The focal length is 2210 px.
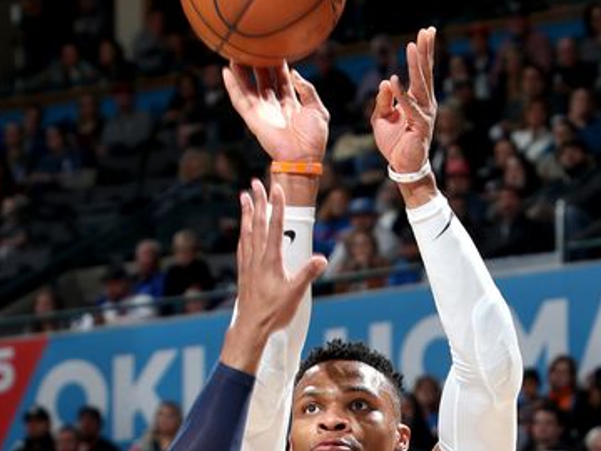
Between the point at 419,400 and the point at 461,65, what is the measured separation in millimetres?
4425

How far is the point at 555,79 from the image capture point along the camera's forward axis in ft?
51.0

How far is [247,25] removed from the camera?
16.1 ft

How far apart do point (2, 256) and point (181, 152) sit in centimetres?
162

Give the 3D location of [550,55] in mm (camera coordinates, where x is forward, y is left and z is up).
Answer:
(16122, -1819, 1235)

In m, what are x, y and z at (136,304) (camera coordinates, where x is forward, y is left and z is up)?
(14.59, 1.08, -0.52)

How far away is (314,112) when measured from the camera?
4802 mm

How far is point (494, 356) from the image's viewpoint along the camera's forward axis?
185 inches

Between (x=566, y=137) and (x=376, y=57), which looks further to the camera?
(x=376, y=57)

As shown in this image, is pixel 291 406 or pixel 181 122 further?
pixel 181 122

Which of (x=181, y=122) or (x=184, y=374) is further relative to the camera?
(x=181, y=122)

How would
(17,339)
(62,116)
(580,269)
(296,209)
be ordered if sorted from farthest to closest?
(62,116)
(17,339)
(580,269)
(296,209)

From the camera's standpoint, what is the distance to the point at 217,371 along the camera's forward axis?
10.0ft

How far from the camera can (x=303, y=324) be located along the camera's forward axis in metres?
4.42

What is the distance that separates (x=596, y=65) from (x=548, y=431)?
4893 mm

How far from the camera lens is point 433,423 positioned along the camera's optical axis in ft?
39.8

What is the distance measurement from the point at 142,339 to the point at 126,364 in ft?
0.73

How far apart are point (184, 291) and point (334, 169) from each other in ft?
4.79

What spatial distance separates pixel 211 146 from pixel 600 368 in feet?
20.0

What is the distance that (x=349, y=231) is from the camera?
14.3 metres

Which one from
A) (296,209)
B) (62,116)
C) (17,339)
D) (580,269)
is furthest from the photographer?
(62,116)

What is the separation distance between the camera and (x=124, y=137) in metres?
18.2

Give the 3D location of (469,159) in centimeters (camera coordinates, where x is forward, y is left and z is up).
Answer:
(1467, -112, 44)
